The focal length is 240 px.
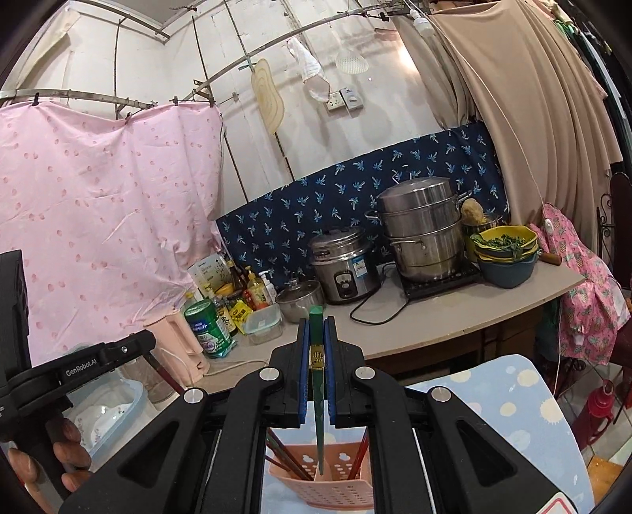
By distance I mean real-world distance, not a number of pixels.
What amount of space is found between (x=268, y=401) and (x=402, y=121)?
1289mm

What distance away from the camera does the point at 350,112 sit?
1043 millimetres

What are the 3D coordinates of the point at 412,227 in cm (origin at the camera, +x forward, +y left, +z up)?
(71.3, -29.5, 11.8)

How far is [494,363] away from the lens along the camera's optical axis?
1.372 ft

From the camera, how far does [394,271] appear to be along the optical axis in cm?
107.2

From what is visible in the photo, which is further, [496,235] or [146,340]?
[496,235]

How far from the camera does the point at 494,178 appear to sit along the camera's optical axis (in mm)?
811

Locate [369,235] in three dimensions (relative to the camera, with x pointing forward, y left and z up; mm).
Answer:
(1122, -242, 140)

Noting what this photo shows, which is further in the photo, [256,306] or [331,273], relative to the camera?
[256,306]

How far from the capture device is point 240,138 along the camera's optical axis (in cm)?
117.1

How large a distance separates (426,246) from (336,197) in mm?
514

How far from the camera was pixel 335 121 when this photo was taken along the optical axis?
107.1 cm

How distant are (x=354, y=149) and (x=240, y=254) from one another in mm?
805

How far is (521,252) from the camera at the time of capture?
52.0 centimetres

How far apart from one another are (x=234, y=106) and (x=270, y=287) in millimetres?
1036

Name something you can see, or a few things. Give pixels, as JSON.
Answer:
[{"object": "pink basket", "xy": [335, 490]}, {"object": "green chopstick", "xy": [318, 403]}]

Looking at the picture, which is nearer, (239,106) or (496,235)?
(496,235)

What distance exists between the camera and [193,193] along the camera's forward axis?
101.4cm
